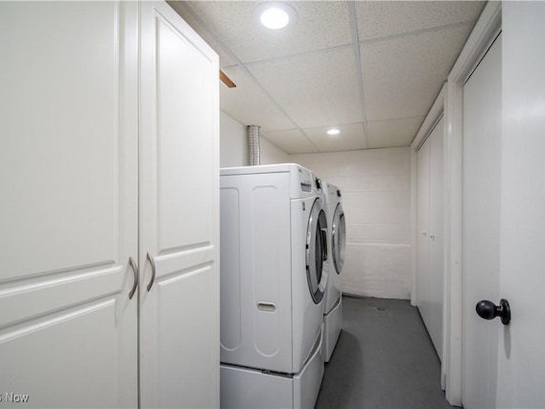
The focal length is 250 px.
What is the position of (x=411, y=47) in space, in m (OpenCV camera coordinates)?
(0.82, -0.92, 1.43)

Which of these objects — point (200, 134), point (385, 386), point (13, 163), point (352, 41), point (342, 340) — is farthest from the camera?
point (342, 340)

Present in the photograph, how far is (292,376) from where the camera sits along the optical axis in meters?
1.46

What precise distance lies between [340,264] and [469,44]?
80.4 inches

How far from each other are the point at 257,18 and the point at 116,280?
4.29ft

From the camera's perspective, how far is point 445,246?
1.79 m

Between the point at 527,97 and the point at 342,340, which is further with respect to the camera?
the point at 342,340

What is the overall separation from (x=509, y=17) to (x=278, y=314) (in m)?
1.59

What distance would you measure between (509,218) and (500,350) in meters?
0.43

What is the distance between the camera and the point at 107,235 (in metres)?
0.75

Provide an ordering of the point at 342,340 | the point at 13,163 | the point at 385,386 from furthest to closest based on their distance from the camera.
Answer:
the point at 342,340, the point at 385,386, the point at 13,163

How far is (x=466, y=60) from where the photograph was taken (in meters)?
1.41

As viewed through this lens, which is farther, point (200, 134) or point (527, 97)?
point (200, 134)

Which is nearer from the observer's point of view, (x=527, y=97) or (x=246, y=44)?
(x=527, y=97)

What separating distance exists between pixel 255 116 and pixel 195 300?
6.50 feet

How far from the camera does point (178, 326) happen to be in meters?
1.03

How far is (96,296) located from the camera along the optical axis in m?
0.72

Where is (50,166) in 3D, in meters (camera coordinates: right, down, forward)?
(-0.53, -0.09, 0.62)

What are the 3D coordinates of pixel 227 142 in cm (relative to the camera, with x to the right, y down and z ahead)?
(-45, -63, 256)

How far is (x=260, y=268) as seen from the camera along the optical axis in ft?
4.94

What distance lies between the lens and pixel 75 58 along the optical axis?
67cm

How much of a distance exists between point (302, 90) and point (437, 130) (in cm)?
138

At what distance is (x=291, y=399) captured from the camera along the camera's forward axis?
56.7 inches
